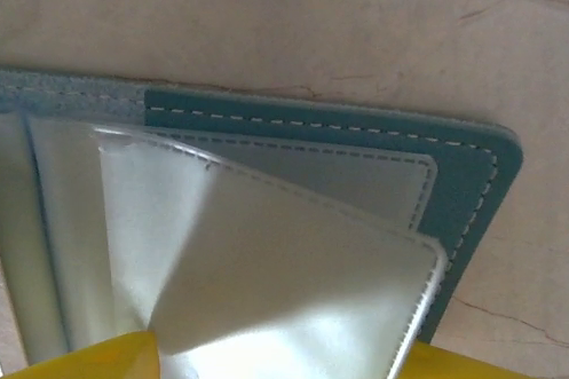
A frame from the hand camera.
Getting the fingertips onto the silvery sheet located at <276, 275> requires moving 0.3 centimeters to the right, 2.5 centimeters up and 0.6 centimeters back.
